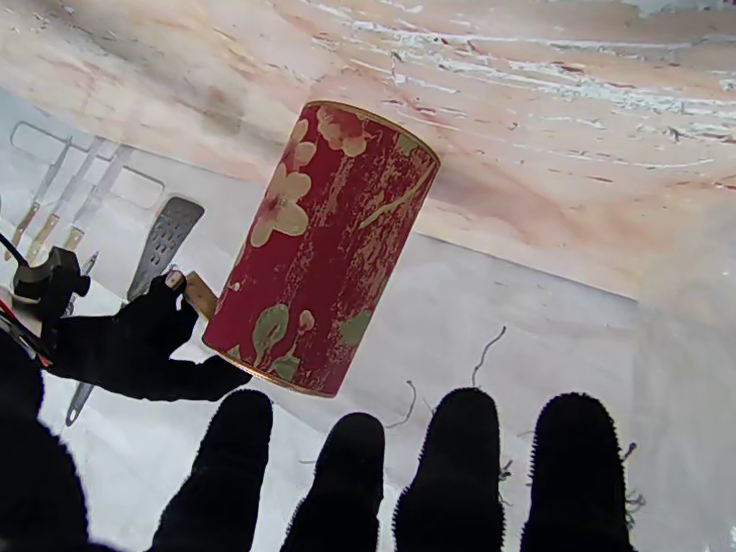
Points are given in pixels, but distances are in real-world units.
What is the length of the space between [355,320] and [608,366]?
0.29 metres

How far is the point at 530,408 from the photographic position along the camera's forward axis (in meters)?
0.53

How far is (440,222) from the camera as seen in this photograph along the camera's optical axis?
55.0 cm

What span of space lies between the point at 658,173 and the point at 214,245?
22.49 inches

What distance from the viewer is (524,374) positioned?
54.8 cm

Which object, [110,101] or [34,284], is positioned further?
[110,101]

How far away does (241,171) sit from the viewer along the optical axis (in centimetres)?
69.7

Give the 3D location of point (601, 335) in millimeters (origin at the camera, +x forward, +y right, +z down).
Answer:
(541, 210, 56)

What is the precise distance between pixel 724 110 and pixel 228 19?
22.1 cm

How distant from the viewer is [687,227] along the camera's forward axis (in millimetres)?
330

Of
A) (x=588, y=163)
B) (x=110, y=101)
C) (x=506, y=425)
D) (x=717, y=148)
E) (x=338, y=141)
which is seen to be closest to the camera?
(x=717, y=148)

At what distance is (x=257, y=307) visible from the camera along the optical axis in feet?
1.08

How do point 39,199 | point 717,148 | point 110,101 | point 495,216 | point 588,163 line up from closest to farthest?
point 717,148, point 588,163, point 495,216, point 110,101, point 39,199

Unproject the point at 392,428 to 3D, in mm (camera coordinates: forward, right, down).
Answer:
(569, 24, 157)

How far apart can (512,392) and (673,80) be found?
1.256ft

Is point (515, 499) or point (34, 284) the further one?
point (515, 499)

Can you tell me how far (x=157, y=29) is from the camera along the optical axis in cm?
34.0

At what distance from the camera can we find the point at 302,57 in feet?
0.97

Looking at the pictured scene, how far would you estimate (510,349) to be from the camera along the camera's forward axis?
561mm

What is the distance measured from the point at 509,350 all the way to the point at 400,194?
26.8 centimetres

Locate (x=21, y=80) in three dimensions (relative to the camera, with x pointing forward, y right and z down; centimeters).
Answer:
(71.5, -47.5, -27.1)

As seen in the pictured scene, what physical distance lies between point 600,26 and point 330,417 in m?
0.48

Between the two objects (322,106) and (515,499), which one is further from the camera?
(515,499)
